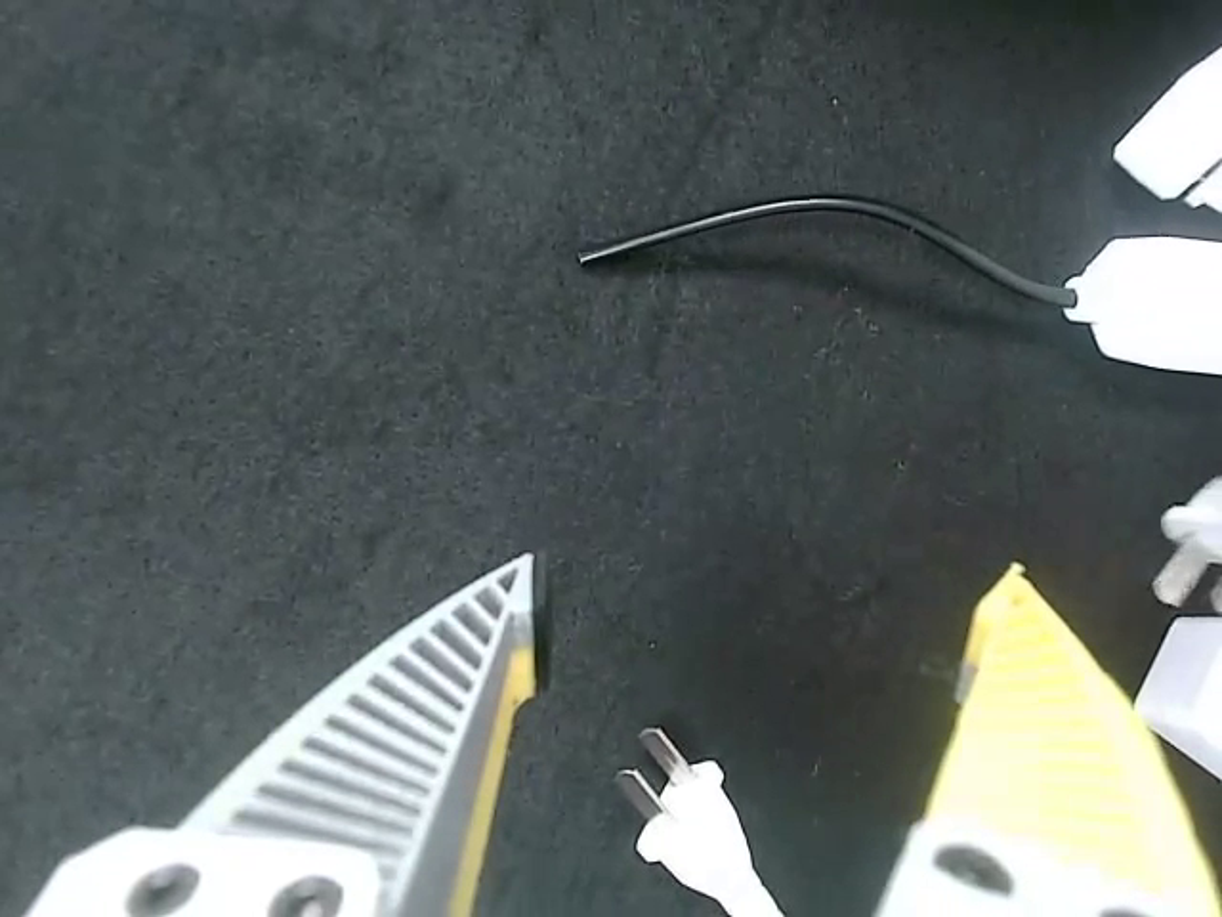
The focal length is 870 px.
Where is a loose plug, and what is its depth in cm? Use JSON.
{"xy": [692, 824], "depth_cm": 18.4}
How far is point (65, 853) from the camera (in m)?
0.182
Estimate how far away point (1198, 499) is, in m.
0.219
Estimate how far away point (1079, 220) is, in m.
0.232
